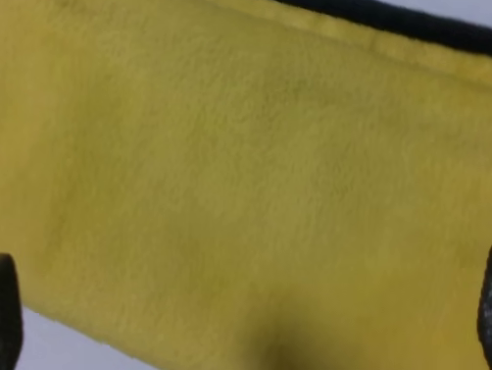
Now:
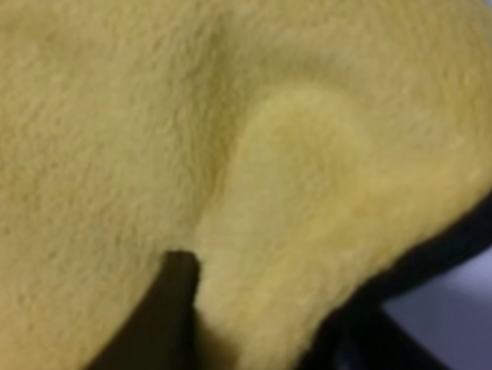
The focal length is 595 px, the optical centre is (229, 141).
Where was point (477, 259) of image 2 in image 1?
out of view
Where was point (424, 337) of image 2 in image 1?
out of view
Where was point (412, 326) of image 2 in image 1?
out of view
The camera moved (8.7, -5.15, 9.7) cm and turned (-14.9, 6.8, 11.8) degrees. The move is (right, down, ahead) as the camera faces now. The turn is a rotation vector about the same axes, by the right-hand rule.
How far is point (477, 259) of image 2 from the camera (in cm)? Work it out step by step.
In image 1: out of view, so can't triangulate
Estimated depth ≈ 12.1 cm
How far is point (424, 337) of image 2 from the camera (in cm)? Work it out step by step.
In image 1: out of view, so can't triangulate
Estimated depth ≈ 12.4 cm
